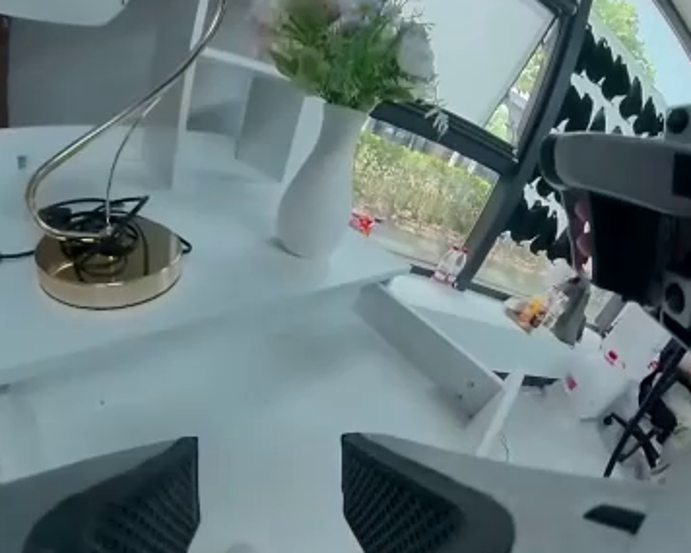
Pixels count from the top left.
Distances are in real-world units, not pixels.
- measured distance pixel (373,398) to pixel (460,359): 158 millimeters.
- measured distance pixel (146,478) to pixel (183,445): 26 millimeters.
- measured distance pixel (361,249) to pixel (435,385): 264 millimeters.
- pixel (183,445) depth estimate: 78 millimeters.
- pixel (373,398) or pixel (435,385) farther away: Pixel (435,385).
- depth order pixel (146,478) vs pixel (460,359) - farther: Pixel (460,359).
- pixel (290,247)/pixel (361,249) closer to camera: Pixel (290,247).
